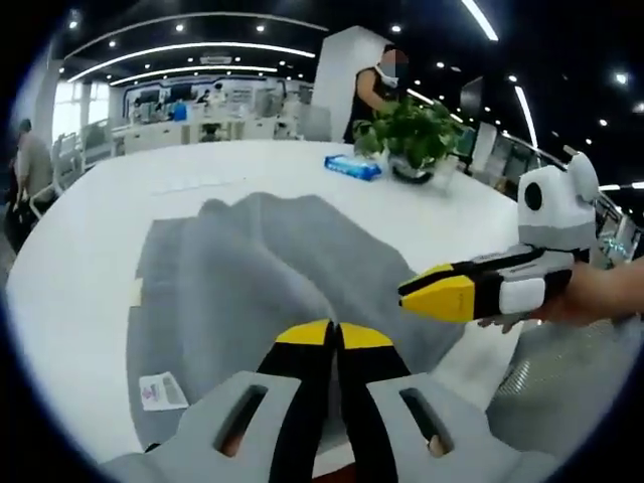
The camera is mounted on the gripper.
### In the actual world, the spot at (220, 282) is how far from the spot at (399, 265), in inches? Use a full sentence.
The Euclidean distance from the spot at (220, 282) to the spot at (399, 265) measures 8.8 in.

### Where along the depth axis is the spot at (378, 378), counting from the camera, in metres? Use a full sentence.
From where the picture was taken, the spot at (378, 378) is about 0.061 m away.

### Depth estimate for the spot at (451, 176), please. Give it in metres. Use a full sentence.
The z-distance from the camera to the spot at (451, 176) is 0.686 m.

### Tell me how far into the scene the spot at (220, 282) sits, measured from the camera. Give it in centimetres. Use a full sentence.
From where the picture was taken, the spot at (220, 282) is about 20.4 cm away.

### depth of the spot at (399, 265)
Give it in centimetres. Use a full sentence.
The spot at (399, 265) appears at a camera distance of 27.8 cm.

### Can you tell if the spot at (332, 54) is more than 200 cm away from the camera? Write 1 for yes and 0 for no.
1

